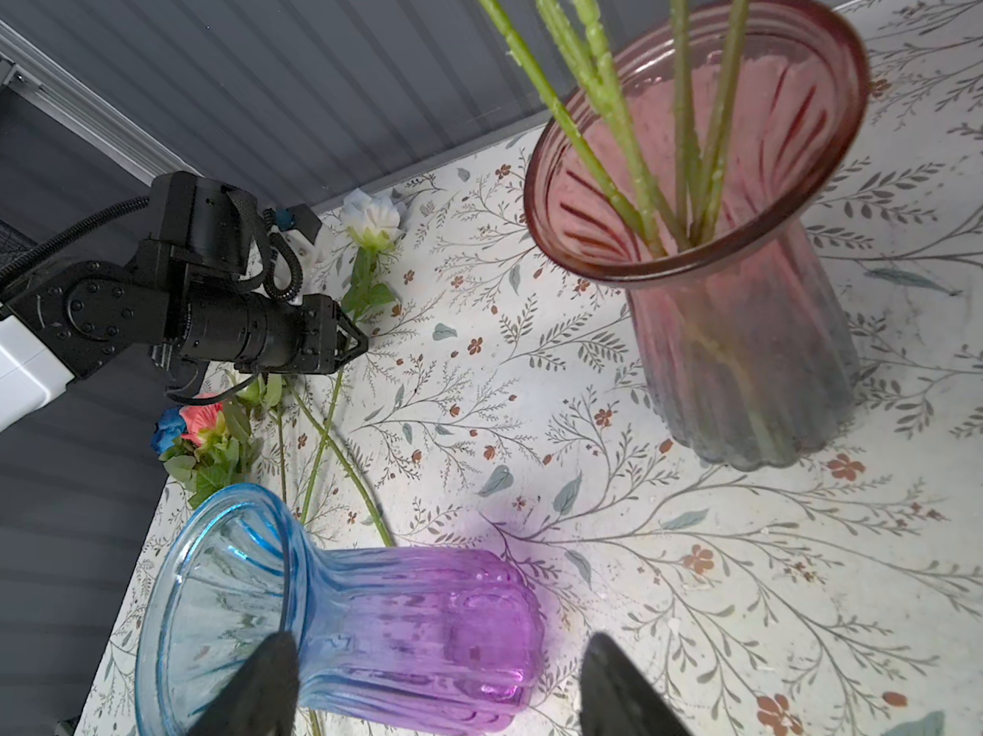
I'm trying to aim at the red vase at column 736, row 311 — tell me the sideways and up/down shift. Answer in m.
right by 0.115 m; up by 0.025 m

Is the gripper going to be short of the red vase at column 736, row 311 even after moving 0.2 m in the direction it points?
nope

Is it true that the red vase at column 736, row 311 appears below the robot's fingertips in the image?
nope

